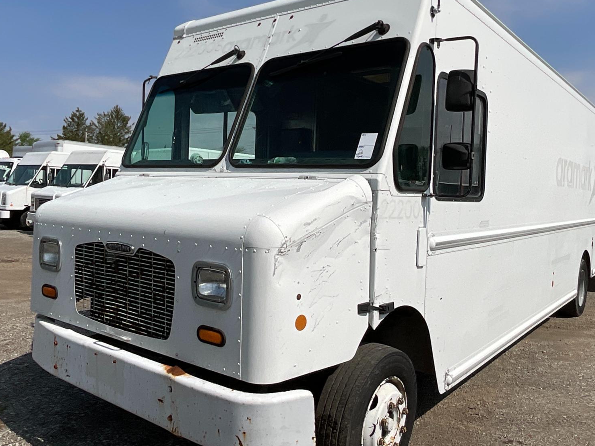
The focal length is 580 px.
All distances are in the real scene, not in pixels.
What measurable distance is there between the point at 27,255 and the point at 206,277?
40.4ft

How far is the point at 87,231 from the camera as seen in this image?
138 inches

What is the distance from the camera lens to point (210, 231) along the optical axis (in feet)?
9.27

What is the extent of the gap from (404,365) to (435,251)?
0.79 meters

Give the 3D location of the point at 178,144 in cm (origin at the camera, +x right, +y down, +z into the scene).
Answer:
(-90, -60, 437)

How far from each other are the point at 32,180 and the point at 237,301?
1987 centimetres

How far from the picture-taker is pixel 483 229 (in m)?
4.35

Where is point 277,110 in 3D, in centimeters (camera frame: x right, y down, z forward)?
(-13, -75, 382)

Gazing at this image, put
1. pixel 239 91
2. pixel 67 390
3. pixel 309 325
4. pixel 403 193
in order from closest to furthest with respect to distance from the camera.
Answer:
pixel 309 325 < pixel 403 193 < pixel 239 91 < pixel 67 390

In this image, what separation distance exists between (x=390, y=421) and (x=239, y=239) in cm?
146

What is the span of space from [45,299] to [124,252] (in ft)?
3.14

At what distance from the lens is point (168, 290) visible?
9.99 feet

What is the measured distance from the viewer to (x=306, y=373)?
2820 mm

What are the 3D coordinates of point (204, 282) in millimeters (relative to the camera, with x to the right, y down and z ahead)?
(-451, 287, 2848)

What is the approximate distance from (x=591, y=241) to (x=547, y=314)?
2622 millimetres

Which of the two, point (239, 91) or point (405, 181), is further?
point (239, 91)

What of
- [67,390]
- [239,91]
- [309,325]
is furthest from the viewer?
[67,390]

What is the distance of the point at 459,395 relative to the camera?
493 cm

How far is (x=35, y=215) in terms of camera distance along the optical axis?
12.7ft

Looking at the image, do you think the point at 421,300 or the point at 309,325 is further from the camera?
the point at 421,300

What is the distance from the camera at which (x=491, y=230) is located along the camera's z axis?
4.49m

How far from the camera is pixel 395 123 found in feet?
10.7

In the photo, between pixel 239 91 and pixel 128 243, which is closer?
pixel 128 243
